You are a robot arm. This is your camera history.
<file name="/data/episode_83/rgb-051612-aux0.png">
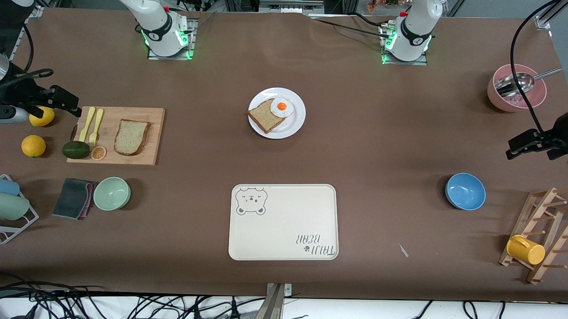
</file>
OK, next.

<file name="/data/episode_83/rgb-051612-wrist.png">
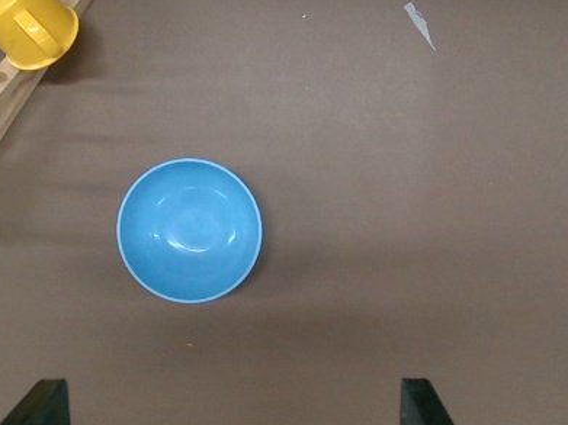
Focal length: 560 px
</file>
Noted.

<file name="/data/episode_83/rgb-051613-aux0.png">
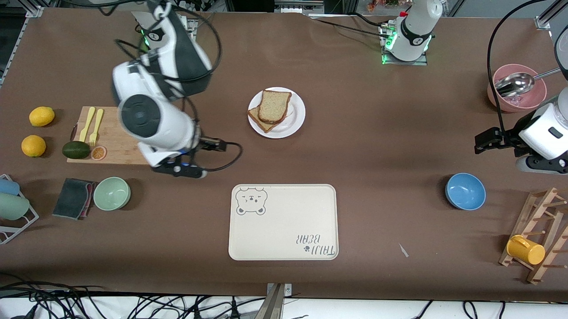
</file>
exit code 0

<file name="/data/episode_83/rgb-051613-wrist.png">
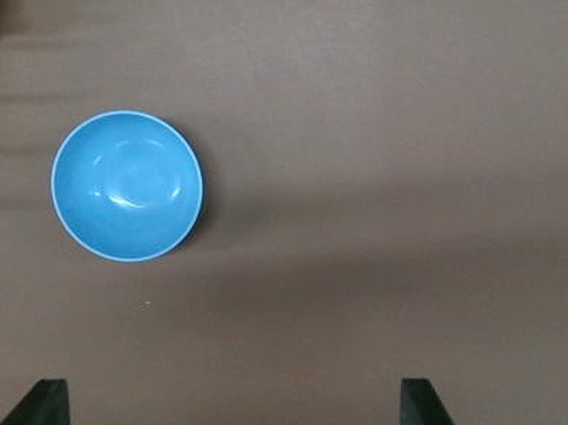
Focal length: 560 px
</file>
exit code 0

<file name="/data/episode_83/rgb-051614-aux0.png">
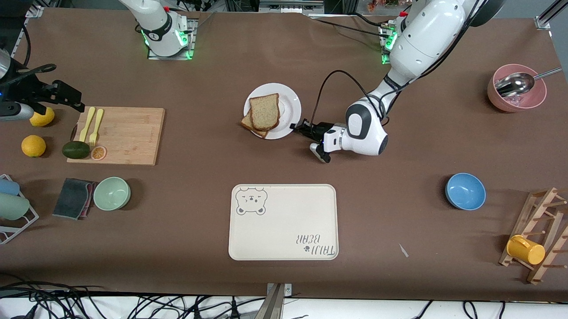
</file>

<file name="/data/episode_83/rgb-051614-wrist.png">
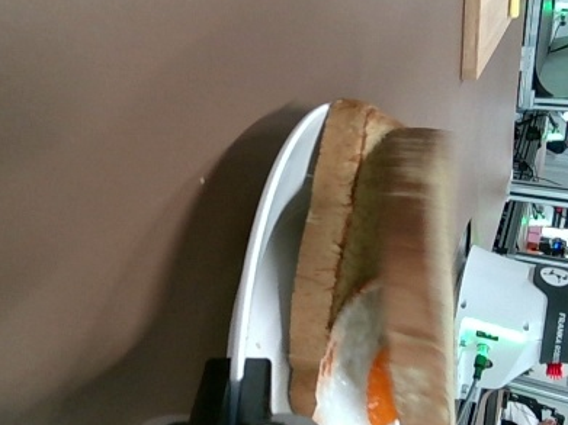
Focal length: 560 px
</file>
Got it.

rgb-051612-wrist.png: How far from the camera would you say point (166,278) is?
The camera is 54.0 cm from point (166,278).
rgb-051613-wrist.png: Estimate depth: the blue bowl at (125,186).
Looks like 52.6 cm.
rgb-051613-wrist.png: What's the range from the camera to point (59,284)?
About 56.0 cm from the camera.
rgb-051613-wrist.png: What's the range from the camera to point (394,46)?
I'd say 51.5 cm.
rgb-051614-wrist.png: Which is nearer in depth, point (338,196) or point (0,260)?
Going with point (0,260).
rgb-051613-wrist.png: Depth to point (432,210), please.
54.3 cm.
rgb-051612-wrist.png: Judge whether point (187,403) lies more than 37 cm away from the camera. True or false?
True
